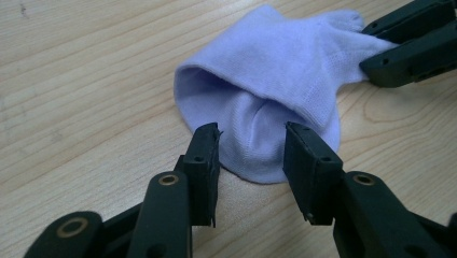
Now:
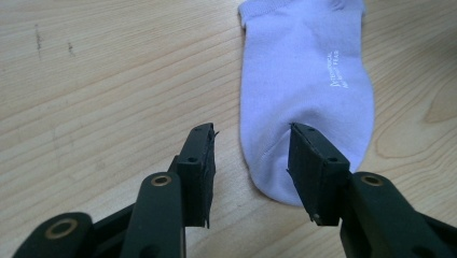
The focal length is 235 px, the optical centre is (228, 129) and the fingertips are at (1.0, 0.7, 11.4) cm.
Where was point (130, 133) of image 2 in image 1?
[93, 101]
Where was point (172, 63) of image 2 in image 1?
[141, 26]
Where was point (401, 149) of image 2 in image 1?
[390, 113]
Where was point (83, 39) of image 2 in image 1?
[39, 0]
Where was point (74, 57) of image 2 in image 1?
[28, 20]
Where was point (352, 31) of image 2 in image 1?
out of view
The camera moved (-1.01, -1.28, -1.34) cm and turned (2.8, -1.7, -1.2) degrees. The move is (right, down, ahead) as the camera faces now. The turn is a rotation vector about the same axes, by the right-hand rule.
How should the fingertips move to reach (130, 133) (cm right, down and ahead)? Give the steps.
Same point in image 1: (93, 101)
Lens distortion: small
Without the rotation = (93, 101) rotated by (-2.8, 1.7, 1.2) degrees = (103, 110)
Parallax in x = 103 - 130 = -27 px
Pixels from centre = 103 - 228 = -125 px
Depth = (focal length * move right - pixels from centre * move ahead) / parallax = (235 * (-1.01) - (-125) * (-1.34)) / (-27) = (-237.35 - 167.5) / (-27) = -404.85 / (-27) = 15.0 cm
Right of the camera = (x - centre x) * depth / focal length = (130 - 228) * 15.0 / 235 = -6.3 cm
Down from the camera = (y - centre y) * depth / focal length = (133 - 129) * 15.0 / 235 = 0.3 cm
Offset = (right, down, depth) - fingertips = (-6.3, 0.3, 15.0) - (1.0, 0.7, 11.4) = (-7.3, -0.4, 3.6) cm
Would closing now pinch that exact spot? no
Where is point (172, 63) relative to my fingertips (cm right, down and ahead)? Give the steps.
Same point in image 1: (141, 26)
Lens distortion: small
Without the rotation = (141, 26) rotated by (-2.8, 1.7, 1.2) degrees = (152, 39)
Parallax in y = 39 - 63 = -24 px
Pixels from centre = 39 - 129 = -90 px
Depth = (focal length * move down - pixels from centre * move ahead) / parallax = (235 * (-1.28) - (-90) * (-1.34)) / (-24) = (-300.8 - 120.6) / (-24) = -421.4 / (-24) = 17.6 cm
Right of the camera = (x - centre x) * depth / focal length = (172 - 228) * 17.6 / 235 = -4.2 cm
Down from the camera = (y - centre y) * depth / focal length = (63 - 129) * 17.6 / 235 = -4.9 cm
Offset = (right, down, depth) - fingertips = (-4.2, -4.9, 17.6) - (1.0, 0.7, 11.4) = (-5.2, -5.6, 6.2) cm
Would closing now pinch that exact spot? no
